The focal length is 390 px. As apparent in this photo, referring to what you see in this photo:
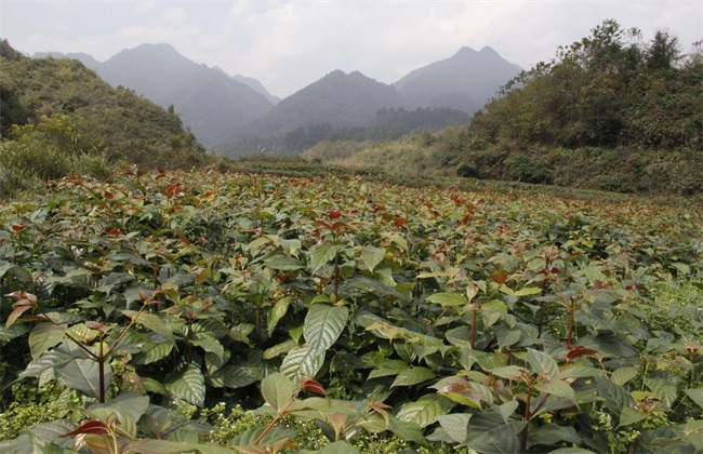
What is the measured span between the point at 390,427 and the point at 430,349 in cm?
31

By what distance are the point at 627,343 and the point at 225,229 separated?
2.26m

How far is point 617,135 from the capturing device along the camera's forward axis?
2198 centimetres

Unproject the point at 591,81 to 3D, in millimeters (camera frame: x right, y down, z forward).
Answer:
(14208, -8627, 23047)

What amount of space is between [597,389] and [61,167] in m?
7.07

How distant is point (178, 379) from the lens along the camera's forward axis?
50.8 inches

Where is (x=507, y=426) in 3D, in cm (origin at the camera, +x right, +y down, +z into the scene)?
(34, 44, 85)

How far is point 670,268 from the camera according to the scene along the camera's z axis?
3916 mm

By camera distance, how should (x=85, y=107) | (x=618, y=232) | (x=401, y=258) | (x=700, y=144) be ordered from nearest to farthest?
(x=401, y=258), (x=618, y=232), (x=700, y=144), (x=85, y=107)

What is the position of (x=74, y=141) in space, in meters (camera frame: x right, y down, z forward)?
(-6.37, -1.97, 8.92)

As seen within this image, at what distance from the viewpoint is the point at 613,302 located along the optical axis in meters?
1.50

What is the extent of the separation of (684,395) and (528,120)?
26503 mm

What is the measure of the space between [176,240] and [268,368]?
3.60 feet

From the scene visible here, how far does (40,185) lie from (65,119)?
751 cm

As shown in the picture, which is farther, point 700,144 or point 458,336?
point 700,144

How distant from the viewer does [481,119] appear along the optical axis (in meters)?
27.4

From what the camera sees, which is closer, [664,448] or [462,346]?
[664,448]

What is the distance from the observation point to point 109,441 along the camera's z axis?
632mm

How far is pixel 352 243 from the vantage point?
5.46ft

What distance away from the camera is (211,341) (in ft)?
4.30

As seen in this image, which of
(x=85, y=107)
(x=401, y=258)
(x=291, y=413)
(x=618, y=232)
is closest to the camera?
(x=291, y=413)

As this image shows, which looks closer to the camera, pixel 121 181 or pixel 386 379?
pixel 386 379

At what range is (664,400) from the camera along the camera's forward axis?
1145 mm
